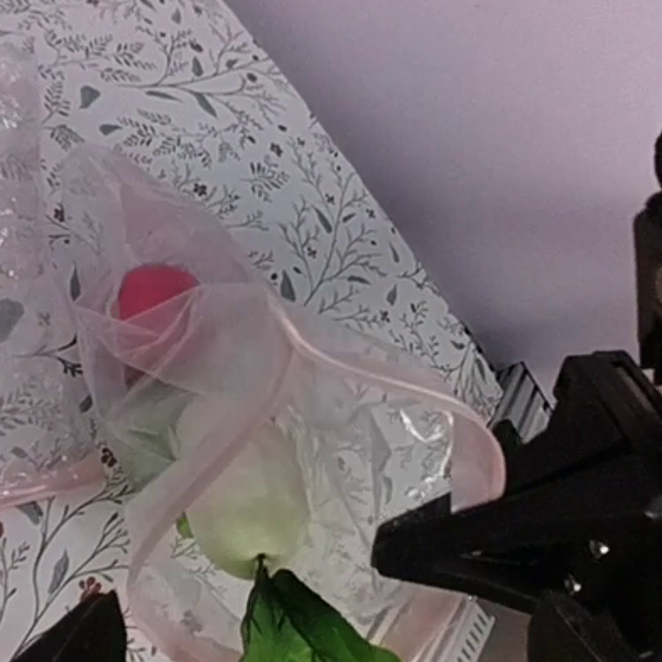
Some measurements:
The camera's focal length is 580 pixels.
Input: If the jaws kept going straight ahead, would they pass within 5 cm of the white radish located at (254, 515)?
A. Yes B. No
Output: B
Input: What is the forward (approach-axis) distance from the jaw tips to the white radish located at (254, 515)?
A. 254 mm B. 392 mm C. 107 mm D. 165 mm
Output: C
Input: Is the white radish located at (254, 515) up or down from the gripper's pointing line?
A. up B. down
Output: B
